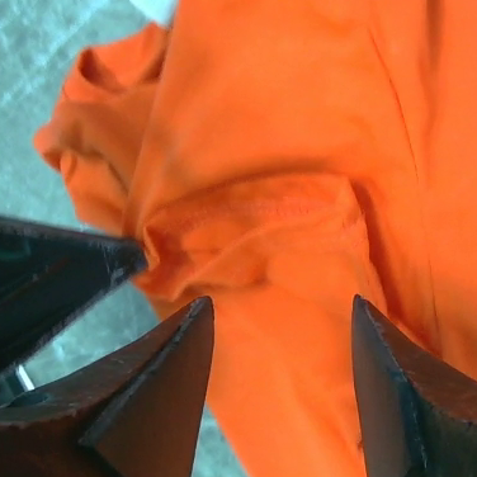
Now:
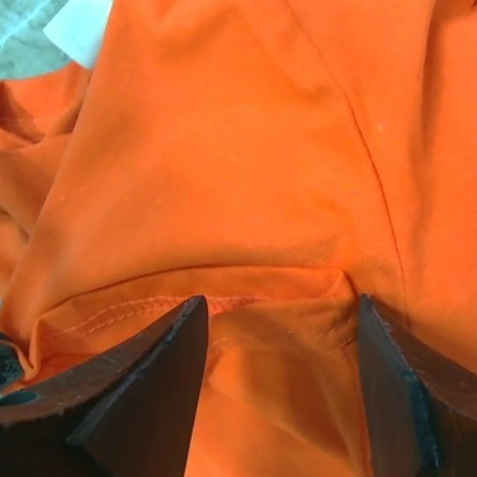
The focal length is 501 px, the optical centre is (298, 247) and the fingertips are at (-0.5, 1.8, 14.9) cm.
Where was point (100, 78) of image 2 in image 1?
[179, 30]
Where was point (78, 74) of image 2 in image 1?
[153, 34]
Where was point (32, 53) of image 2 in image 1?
[113, 23]
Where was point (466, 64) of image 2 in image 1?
out of view
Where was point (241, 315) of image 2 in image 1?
[291, 216]
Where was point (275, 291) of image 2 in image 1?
[315, 194]
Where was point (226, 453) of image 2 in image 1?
[282, 333]
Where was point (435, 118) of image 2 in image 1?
[439, 39]
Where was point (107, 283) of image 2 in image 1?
[185, 195]
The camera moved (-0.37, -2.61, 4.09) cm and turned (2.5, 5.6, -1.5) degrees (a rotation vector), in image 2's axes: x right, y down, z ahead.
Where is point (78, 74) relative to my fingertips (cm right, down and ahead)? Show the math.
Match in image 1: (153, 34)
Lens distortion: small
With the camera's turn undone = (153, 34) rotated by (-2.5, -5.6, 1.5) degrees = (107, 48)
Disparity in x = 107 − 78 = 29 px
Pixels from centre = 107 − 298 = -191 px
Depth = (focal length × move right − pixels from centre × move ahead) / disparity = (501 × (-0.37) − (-191) × 4.09) / 29 = (-185.37 − (-781.19)) / 29 = 595.82 / 29 = 20.5 cm
Right of the camera = (x − centre x) × depth / focal length = (78 − 298) × 20.5 / 501 = -9.0 cm
Down from the camera = (y − centre y) × depth / focal length = (74 − 247) × 20.5 / 501 = -7.1 cm
From the fingertips = (right, down, depth) − fingertips = (-9.0, -7.1, 20.5) − (-0.5, 1.8, 14.9) = (-8.5, -8.9, 5.6) cm
Is that point where the fingertips would close? no
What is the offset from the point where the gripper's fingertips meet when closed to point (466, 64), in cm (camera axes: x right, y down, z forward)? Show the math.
Match in image 1: out of view, so can't triangulate
Estimated depth ≈ 13.0 cm
Right of the camera = (x − centre x) × depth / focal length = (466 − 298) × 13.0 / 501 = 4.4 cm
Down from the camera = (y − centre y) × depth / focal length = (64 − 247) × 13.0 / 501 = -4.7 cm
From the fingertips = (right, down, depth) − fingertips = (4.4, -4.7, 13.0) − (-0.5, 1.8, 14.9) = (4.9, -6.5, -1.9) cm
Is that point where the fingertips would close? no
